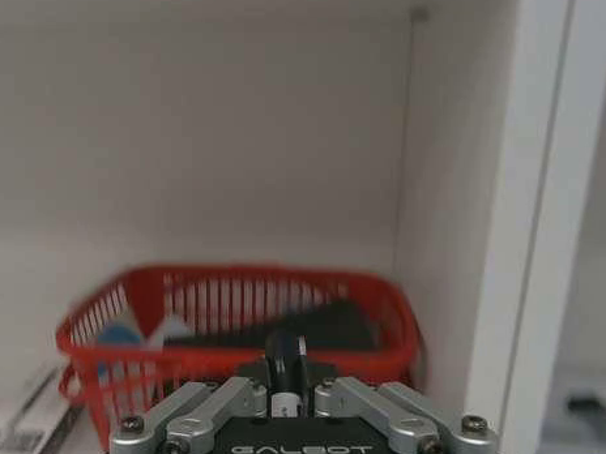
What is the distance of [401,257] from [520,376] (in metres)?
0.202

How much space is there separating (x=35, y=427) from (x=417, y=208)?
33.8 centimetres

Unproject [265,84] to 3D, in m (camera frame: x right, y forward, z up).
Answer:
(-0.033, 0.446, 0.123)

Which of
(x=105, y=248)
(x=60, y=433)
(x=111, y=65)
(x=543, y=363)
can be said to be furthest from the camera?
(x=105, y=248)

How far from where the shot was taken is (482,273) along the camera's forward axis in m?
0.240

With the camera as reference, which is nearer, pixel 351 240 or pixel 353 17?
pixel 353 17

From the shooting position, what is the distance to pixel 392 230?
47.7 centimetres

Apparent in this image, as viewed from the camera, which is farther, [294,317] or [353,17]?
[294,317]

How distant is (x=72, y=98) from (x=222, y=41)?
14.6cm

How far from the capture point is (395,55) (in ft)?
1.439

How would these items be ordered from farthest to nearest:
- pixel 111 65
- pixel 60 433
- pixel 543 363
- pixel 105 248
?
1. pixel 105 248
2. pixel 111 65
3. pixel 60 433
4. pixel 543 363

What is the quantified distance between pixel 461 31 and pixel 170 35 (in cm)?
25.3

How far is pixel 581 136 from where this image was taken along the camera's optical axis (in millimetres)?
222

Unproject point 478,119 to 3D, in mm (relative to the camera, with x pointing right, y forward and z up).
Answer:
(83, 255, 51)

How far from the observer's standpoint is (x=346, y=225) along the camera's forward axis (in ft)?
1.563

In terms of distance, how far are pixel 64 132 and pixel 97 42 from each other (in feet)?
0.283

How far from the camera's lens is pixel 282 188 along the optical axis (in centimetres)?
46.9

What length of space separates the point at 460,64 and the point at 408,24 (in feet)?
0.517

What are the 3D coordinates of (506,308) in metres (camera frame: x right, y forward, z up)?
(0.093, 0.241, -0.038)

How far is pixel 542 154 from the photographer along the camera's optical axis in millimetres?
224

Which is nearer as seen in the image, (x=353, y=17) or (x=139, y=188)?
(x=353, y=17)

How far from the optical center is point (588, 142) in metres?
0.222

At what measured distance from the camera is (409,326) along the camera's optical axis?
0.363m
